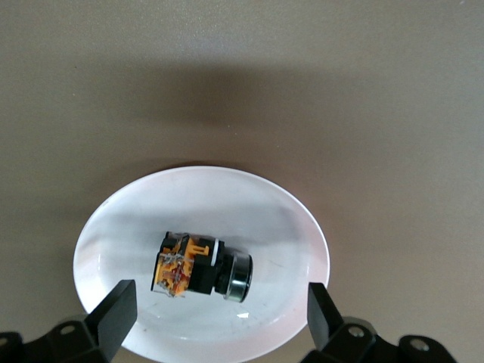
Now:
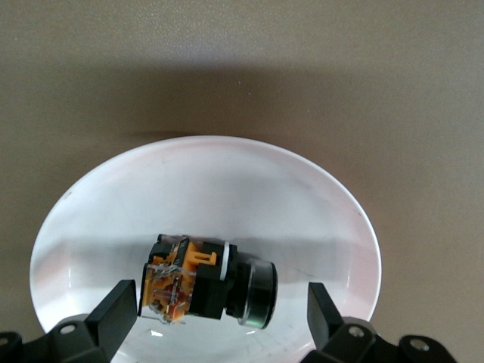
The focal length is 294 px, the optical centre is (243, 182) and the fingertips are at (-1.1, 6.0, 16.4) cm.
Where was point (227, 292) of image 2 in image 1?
[215, 275]
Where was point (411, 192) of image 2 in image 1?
[355, 205]
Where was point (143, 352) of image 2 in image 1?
[150, 322]
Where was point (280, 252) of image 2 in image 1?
[256, 248]
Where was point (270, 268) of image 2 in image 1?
[248, 259]
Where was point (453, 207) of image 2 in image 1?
[387, 217]
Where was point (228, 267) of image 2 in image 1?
[217, 257]
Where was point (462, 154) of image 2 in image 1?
[393, 177]
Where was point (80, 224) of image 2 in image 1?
[109, 223]
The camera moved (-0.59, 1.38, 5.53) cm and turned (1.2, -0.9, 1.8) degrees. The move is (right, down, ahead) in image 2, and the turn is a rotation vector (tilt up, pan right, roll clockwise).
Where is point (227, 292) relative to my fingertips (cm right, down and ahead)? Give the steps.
Match in image 1: (215, 275)
Lens distortion: small
With the camera's turn undone = (215, 275) rotated by (-1.2, 0.9, -1.8) degrees = (223, 282)
Parallax in y = 282 − 292 = -10 px
Pixels from centre = 282 − 182 = 100 px
Depth = (focal length × move down − pixels from centre × move ahead) / parallax = (294 × 1.38 − 100 × 5.53) / (-10) = (405.72 − 553) / (-10) = -147.28 / (-10) = 14.7 cm
Right of the camera = (x − centre x) × depth / focal length = (227 − 243) × 14.7 / 294 = -0.8 cm
Down from the camera = (y − centre y) × depth / focal length = (292 − 182) × 14.7 / 294 = 5.5 cm
From the fingertips = (right, down, depth) − fingertips = (-0.8, 5.5, 14.7) − (-1.1, 6.0, 16.4) = (0.3, -0.5, -1.7) cm
Between the fingers? yes
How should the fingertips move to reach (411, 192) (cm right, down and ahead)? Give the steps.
Match in image 1: (355, 205)
Lens distortion: small
With the camera's turn undone = (355, 205) rotated by (-1.2, 0.9, -1.8) degrees = (361, 208)
Parallax in x = 361 − 411 = -50 px
Pixels from centre = 361 − 243 = 118 px
Depth = (focal length × move right − pixels from centre × move ahead) / parallax = (294 × (-0.59) − 118 × 5.53) / (-50) = (-173.46 − 652.54) / (-50) = -826 / (-50) = 16.5 cm
Right of the camera = (x − centre x) × depth / focal length = (411 − 243) × 16.5 / 294 = 9.4 cm
Down from the camera = (y − centre y) × depth / focal length = (192 − 182) × 16.5 / 294 = 0.6 cm
From the fingertips = (right, down, depth) − fingertips = (9.4, 0.6, 16.5) − (-1.1, 6.0, 16.4) = (10.5, -5.4, 0.1) cm
Between the fingers? no
